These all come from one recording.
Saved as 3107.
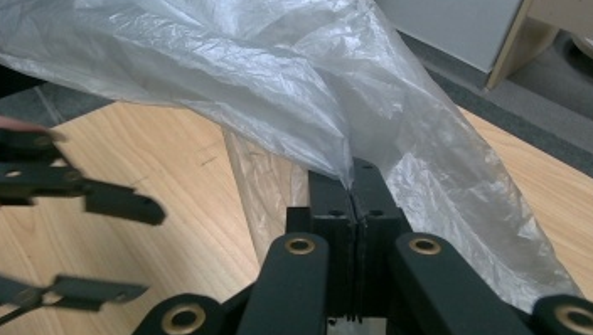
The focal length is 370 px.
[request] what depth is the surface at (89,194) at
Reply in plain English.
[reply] Maybe 0.195 m.
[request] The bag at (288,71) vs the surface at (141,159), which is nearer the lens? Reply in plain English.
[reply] the bag at (288,71)
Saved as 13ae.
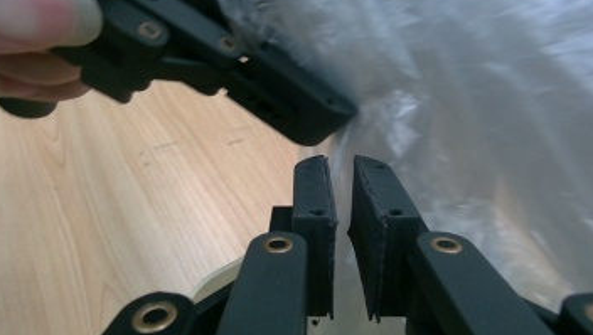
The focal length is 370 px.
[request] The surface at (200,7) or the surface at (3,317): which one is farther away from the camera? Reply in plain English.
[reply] The more distant is the surface at (3,317).
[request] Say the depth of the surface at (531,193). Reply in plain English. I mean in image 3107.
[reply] Estimated at 0.375 m.
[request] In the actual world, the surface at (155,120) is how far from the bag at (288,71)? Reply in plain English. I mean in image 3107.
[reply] Just about 0.384 m.
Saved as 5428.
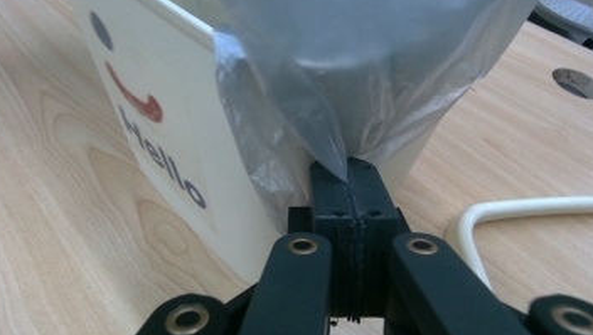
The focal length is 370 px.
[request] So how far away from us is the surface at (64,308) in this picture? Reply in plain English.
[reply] 0.177 m.
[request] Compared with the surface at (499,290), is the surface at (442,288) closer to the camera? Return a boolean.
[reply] true
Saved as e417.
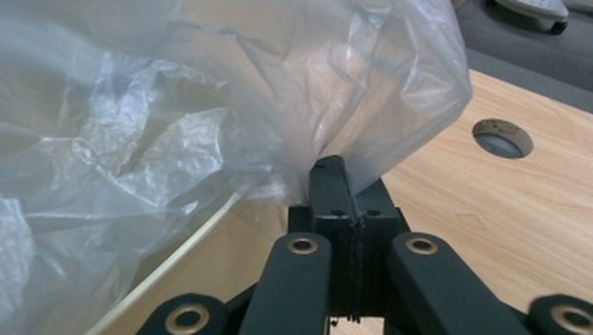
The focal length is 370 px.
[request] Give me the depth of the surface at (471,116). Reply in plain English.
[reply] Around 0.324 m.
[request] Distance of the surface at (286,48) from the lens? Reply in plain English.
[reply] About 0.117 m.
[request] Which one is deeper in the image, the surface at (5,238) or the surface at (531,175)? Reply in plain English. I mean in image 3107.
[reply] Farther: the surface at (531,175)
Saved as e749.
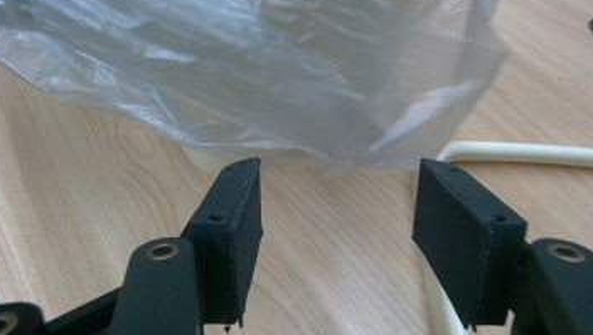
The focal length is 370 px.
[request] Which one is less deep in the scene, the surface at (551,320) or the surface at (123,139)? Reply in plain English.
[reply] The surface at (551,320).
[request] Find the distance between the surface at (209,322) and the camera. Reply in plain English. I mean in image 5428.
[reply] 0.055 m or so.
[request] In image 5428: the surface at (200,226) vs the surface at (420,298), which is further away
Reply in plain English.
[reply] I'd go with the surface at (200,226).
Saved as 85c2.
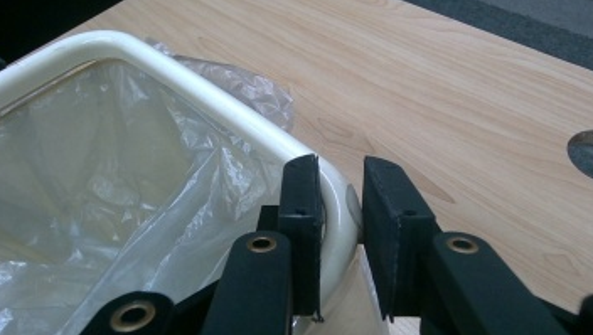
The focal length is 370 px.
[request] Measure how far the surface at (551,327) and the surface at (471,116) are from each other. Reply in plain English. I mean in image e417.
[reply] Just about 0.306 m.
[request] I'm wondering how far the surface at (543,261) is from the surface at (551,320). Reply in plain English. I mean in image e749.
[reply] 0.010 m
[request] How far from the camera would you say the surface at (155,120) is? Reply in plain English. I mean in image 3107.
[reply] That's 0.449 m.
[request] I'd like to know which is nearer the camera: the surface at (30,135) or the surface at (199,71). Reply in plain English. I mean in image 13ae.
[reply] Should be the surface at (199,71).
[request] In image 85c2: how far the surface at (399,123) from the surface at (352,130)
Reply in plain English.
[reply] Around 0.040 m, point to point.
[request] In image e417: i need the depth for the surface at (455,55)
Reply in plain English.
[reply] That's 0.105 m.
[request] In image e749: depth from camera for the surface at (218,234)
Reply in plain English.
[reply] Somewhere near 0.071 m.
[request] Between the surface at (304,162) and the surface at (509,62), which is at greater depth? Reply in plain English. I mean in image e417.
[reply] The surface at (509,62) sits farther back.
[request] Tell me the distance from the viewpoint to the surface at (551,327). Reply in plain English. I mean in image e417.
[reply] About 0.051 m from the camera.
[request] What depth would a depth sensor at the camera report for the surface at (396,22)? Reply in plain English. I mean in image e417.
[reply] Maybe 0.105 m.
